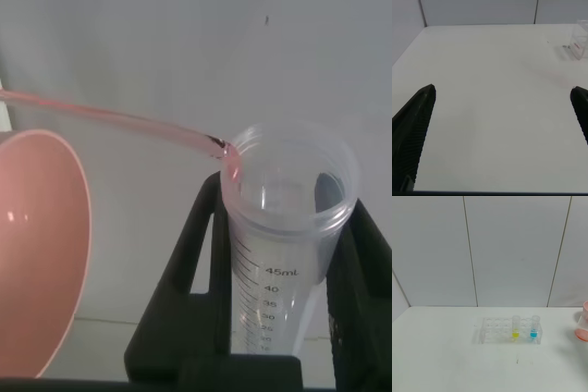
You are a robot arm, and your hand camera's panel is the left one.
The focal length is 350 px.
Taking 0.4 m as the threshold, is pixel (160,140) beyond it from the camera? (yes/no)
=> No.
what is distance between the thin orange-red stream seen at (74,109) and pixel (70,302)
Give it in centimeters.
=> ~14.4 cm.
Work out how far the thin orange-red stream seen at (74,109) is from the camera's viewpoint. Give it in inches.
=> ~11.3 in.
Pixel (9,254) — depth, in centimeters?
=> ~26.6 cm.
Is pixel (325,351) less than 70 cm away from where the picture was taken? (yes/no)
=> Yes.
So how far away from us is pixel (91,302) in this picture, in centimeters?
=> ~39.4 cm.
